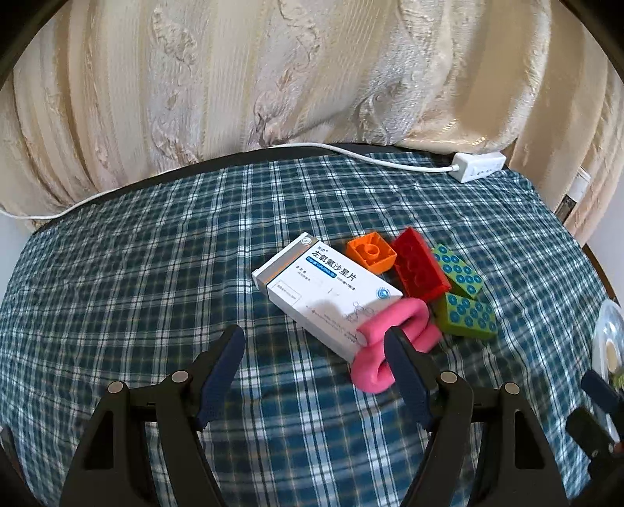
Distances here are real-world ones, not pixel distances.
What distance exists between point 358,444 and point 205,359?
0.11m

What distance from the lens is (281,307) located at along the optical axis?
18.1 centimetres

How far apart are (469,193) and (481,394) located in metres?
0.34

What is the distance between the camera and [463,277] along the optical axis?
0.19m

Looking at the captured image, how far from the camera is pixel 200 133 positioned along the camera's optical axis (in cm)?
30.7

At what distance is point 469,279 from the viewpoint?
0.19m

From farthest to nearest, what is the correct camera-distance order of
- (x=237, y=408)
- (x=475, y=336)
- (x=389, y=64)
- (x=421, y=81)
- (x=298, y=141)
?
(x=298, y=141) → (x=421, y=81) → (x=389, y=64) → (x=475, y=336) → (x=237, y=408)

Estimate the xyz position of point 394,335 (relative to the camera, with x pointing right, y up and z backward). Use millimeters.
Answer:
(37, -32, -101)

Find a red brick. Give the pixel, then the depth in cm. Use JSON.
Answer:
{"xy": [419, 269], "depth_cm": 18.1}

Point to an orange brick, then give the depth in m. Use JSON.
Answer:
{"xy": [370, 256], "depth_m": 0.196}

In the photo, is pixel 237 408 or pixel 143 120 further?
pixel 143 120

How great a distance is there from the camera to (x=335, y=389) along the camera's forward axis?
14.6cm

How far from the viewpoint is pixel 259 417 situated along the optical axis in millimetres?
132

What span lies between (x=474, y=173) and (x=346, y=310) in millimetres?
347

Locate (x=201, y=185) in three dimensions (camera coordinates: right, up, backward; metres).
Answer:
(-0.157, 0.111, -0.302)

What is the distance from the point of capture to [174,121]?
0.27 m

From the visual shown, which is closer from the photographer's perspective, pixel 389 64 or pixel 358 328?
pixel 358 328

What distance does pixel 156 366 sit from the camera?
0.487 ft

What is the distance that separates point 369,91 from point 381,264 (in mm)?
241

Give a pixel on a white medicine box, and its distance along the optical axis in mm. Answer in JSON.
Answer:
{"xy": [323, 296], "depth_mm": 172}
